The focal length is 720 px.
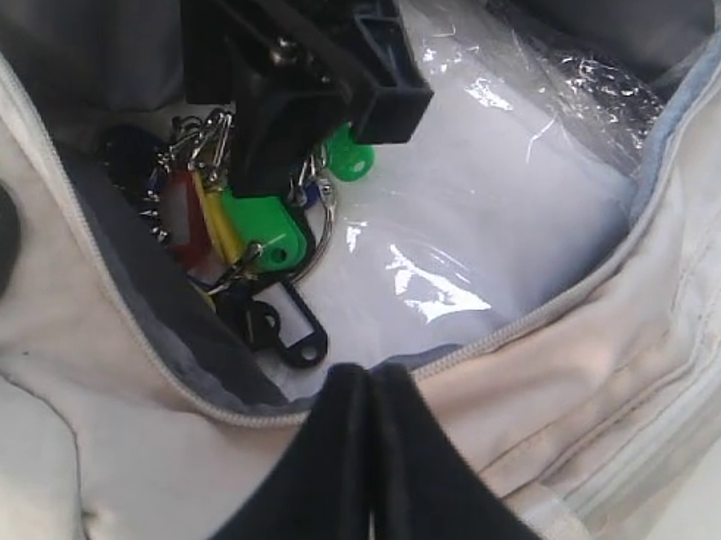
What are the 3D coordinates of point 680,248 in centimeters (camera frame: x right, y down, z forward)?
(10.8, -0.7, 24.5)

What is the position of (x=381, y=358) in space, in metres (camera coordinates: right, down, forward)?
(0.009, 0.037, 0.303)

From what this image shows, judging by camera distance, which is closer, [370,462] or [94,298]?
[370,462]

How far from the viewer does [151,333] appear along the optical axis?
196mm

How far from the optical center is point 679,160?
28.3 cm

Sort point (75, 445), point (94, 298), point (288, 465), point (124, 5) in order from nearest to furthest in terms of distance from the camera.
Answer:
point (288, 465), point (75, 445), point (94, 298), point (124, 5)

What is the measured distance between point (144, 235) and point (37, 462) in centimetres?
13.4

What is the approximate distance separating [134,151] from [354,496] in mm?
277

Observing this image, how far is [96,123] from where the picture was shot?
335 mm

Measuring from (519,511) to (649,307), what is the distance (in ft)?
0.255

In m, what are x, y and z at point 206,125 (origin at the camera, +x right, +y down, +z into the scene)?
(-0.071, -0.066, 0.328)

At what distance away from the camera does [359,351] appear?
0.304 meters

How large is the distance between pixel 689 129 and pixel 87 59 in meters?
0.254

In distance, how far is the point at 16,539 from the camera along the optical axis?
152 millimetres

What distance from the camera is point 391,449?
90 mm

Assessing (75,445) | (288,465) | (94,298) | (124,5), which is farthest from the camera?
(124,5)

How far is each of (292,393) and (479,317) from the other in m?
0.084

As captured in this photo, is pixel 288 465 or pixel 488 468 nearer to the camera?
pixel 288 465

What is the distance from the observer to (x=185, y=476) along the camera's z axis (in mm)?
178

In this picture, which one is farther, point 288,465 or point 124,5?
point 124,5

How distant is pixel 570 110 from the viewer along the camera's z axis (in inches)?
13.81

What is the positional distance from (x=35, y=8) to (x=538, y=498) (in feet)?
0.810

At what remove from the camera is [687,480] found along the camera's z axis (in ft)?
1.088
